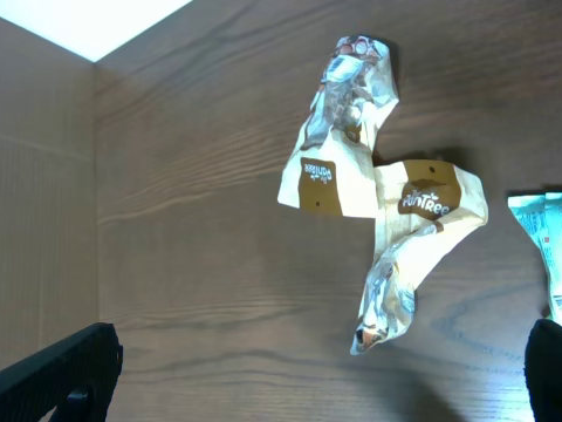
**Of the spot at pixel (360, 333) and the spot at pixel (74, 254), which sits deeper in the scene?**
the spot at pixel (74, 254)

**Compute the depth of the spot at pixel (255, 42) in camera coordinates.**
around 57.3cm

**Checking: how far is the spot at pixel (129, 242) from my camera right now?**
around 67.7cm

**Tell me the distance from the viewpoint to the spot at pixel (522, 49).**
around 37.9cm

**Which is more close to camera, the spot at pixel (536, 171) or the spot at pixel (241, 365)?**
the spot at pixel (536, 171)

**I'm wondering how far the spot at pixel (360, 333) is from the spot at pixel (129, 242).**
around 44.5cm

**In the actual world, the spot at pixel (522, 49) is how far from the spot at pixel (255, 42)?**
around 35.8cm

